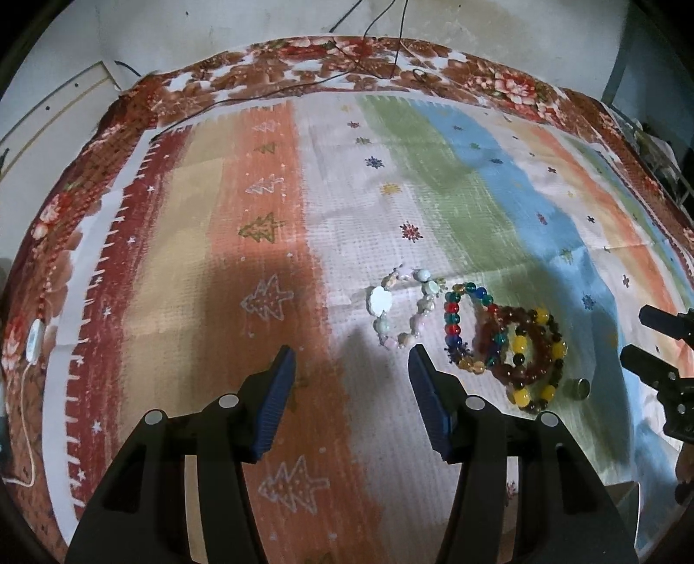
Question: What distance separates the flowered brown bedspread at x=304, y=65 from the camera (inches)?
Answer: Depth: 19.5 in.

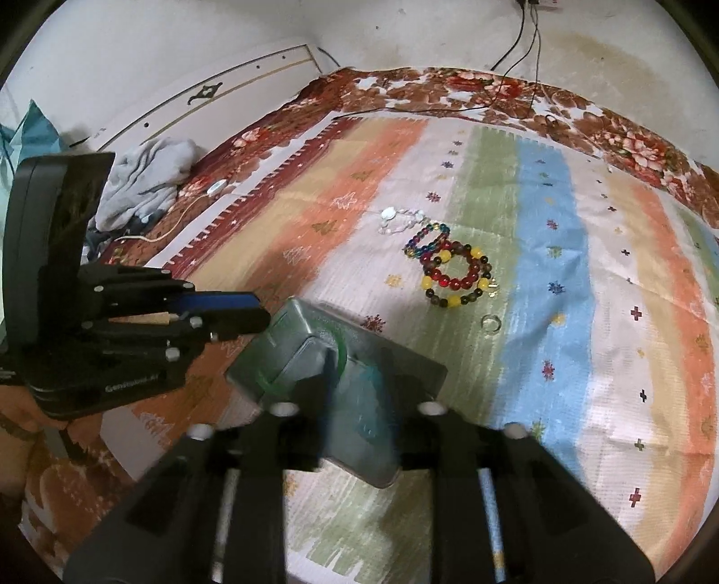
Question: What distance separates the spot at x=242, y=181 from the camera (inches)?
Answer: Depth: 20.9 in.

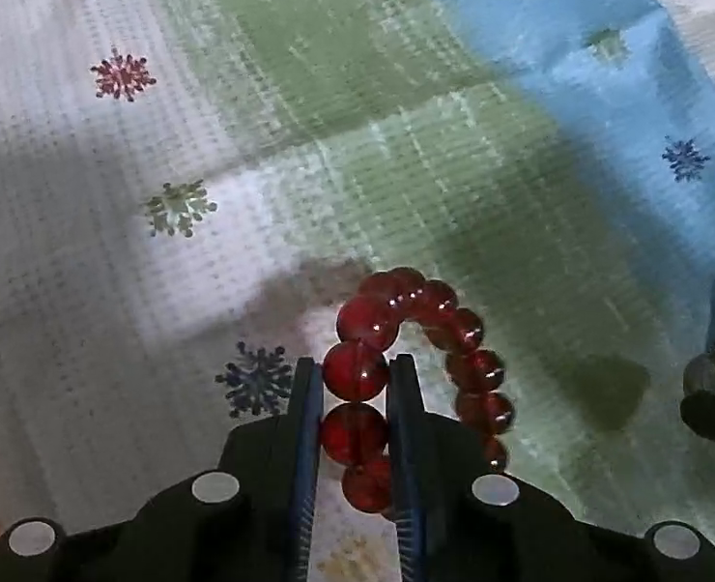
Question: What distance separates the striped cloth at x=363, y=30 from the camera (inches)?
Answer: Depth: 8.4 in.

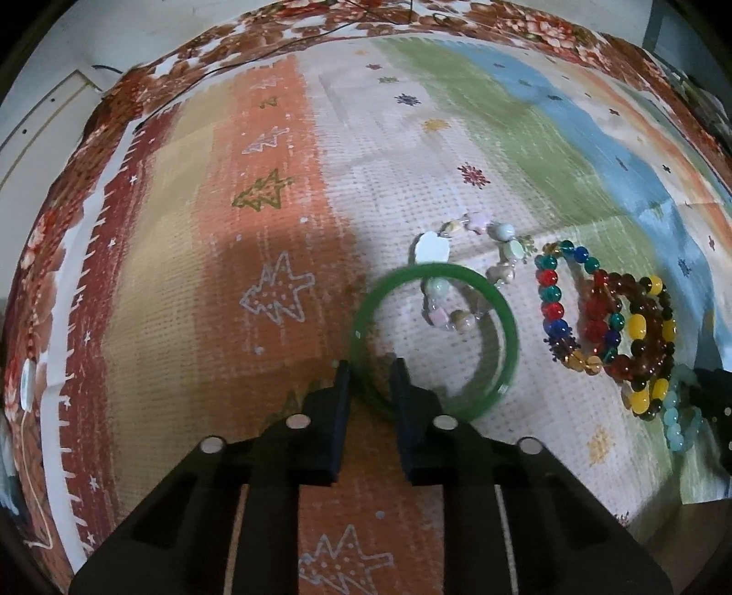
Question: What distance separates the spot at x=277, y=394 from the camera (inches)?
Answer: Depth: 4.5 in.

